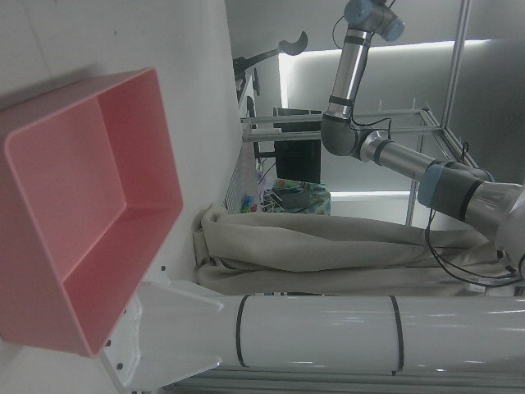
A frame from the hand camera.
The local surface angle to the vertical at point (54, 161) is 90°.
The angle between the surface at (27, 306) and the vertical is 3°.
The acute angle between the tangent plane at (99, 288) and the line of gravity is 0°.
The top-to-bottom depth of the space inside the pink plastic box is 3.8 inches.
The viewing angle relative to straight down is 83°.
